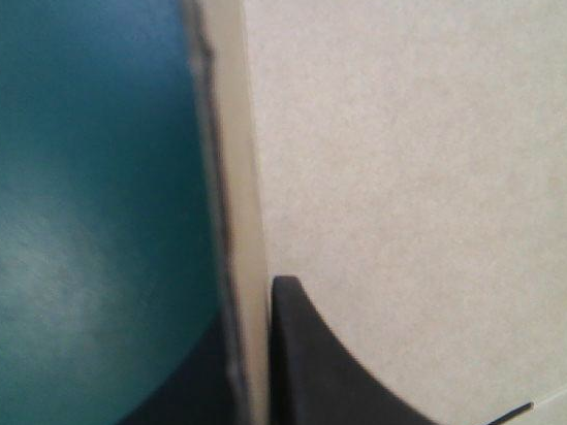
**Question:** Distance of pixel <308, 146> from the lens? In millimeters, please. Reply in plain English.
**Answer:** The depth of pixel <308, 146> is 213mm.

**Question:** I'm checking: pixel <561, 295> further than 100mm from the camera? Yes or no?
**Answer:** Yes.

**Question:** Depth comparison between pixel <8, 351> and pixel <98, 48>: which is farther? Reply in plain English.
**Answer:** Out of pixel <8, 351> and pixel <98, 48>, the one further from the camera is pixel <8, 351>.

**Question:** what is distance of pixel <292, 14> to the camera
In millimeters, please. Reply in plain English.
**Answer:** From where the picture was taken, pixel <292, 14> is about 198mm away.

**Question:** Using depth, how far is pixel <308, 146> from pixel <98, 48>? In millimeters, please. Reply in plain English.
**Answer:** Pixel <98, 48> lies at a distance from pixel <308, 146> of about 91mm.

